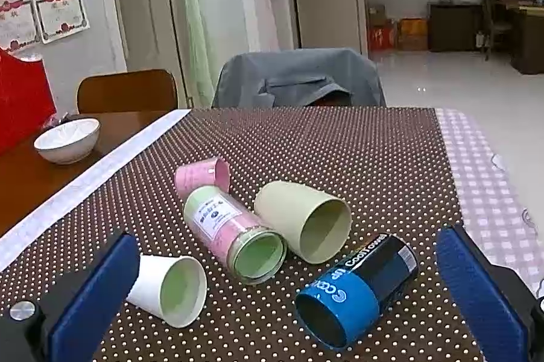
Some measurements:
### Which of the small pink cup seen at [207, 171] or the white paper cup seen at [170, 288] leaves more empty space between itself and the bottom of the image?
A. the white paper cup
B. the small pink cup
B.

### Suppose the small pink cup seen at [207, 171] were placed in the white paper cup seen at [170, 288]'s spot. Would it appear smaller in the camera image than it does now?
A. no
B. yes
A.

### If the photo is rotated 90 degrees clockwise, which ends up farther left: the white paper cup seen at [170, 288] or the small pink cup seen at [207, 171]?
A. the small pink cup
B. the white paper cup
B.

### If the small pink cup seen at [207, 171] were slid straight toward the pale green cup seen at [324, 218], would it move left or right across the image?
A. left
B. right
B.

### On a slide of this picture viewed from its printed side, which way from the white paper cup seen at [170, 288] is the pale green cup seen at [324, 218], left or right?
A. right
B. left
A.

